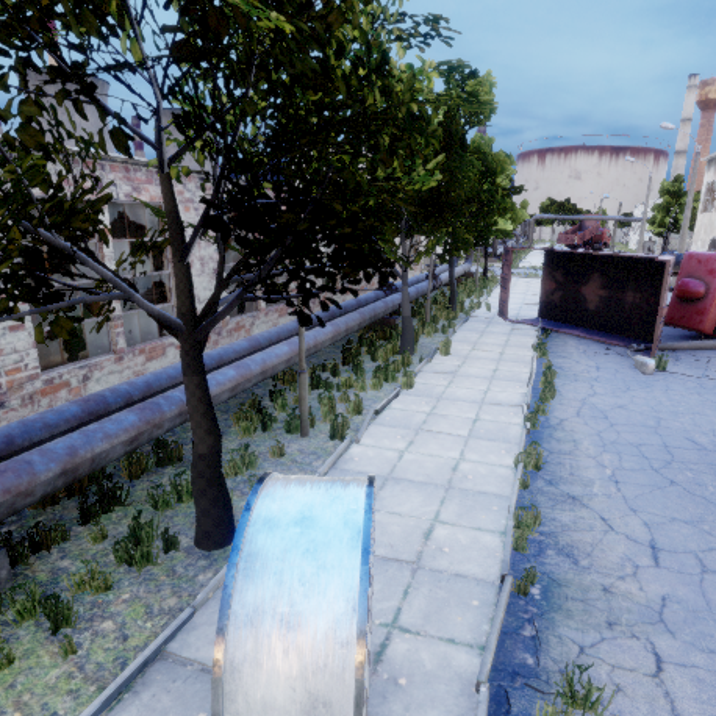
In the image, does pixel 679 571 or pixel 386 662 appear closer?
pixel 386 662

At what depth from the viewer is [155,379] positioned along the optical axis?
9.19 metres

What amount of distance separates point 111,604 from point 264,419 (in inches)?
203

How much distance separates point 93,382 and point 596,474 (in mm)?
9858

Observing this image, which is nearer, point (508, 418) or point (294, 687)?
point (294, 687)

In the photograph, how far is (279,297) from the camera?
590 centimetres

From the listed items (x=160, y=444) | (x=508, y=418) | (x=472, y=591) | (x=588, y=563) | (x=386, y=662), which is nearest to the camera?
(x=386, y=662)

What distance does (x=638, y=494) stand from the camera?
7401 mm

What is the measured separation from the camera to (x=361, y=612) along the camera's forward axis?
9.94ft

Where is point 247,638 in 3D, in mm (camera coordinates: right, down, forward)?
(-648, 1690, 3046)

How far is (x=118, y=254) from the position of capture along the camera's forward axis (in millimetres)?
27232

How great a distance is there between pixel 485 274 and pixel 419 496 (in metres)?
29.5

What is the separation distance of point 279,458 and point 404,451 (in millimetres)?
2215

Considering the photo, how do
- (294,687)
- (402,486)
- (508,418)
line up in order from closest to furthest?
(294,687)
(402,486)
(508,418)

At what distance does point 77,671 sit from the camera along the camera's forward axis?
4.76 meters

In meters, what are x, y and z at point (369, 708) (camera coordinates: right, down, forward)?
(0.12, 3.01, 4.23)

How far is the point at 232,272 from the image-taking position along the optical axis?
6283 mm

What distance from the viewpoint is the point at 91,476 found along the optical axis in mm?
8003

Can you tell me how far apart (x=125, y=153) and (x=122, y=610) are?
14.9ft

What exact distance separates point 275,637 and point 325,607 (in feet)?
1.09

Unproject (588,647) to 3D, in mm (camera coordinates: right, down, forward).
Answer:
(2296, 2881, 4698)

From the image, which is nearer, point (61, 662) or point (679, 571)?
point (61, 662)

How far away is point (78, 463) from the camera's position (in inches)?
256
